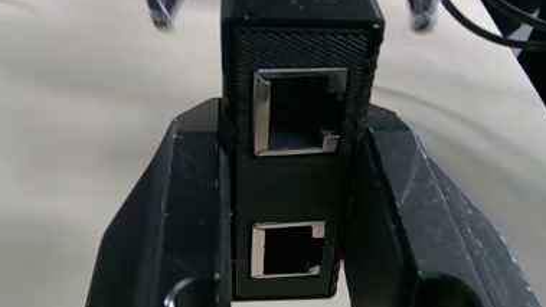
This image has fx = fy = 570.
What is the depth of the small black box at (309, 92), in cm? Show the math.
Actual span: about 1.9 cm
Edge pixels: (224, 92), (369, 92)
Apparent span = 369 - 224 = 145 px
Distance from the camera = focal length * actual span / apparent span = 570 * 1.9 / 145 = 7.5 cm
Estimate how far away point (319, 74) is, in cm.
7.2
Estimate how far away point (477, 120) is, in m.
0.365
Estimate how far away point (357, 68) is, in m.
0.072
